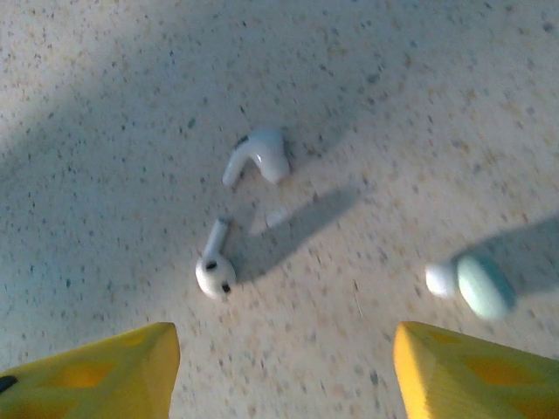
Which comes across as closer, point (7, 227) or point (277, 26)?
point (277, 26)

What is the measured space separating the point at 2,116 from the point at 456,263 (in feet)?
0.86

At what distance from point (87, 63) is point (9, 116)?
0.06m

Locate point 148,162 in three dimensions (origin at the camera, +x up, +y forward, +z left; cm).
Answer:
(2.5, 17.0, 6.6)

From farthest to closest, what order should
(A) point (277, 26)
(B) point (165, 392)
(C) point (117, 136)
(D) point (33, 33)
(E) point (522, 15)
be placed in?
(D) point (33, 33)
(C) point (117, 136)
(A) point (277, 26)
(E) point (522, 15)
(B) point (165, 392)

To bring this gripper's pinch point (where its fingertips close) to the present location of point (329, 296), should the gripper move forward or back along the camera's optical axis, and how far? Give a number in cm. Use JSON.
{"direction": "forward", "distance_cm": 4.3}

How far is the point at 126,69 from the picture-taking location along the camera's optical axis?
0.18 metres

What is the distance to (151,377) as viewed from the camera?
76mm

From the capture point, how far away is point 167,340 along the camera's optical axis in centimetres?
8.5

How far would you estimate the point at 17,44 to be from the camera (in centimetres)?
21.2

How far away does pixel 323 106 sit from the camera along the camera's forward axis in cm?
14.6

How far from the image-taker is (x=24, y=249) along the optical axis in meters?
0.19

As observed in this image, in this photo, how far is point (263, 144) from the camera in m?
0.14

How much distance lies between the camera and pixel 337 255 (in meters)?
0.14

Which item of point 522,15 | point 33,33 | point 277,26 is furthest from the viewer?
point 33,33

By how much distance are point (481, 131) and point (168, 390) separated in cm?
13.4

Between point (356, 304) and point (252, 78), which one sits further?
point (252, 78)

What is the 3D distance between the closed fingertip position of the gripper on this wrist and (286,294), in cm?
4.8

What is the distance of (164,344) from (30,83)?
20.5cm

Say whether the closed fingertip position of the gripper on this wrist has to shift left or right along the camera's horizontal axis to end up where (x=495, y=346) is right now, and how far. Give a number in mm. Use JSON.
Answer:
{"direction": "right", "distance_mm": 45}

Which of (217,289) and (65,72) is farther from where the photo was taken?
(65,72)

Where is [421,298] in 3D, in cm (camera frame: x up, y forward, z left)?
(-3.2, 12.5, -5.2)

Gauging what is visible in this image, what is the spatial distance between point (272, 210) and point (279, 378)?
69mm

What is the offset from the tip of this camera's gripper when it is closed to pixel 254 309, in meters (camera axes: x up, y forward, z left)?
(-0.006, 0.051, 0.012)

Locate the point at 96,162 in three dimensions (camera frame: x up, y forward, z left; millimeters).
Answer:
(27, 181, 98)

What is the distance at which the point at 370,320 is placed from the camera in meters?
0.13
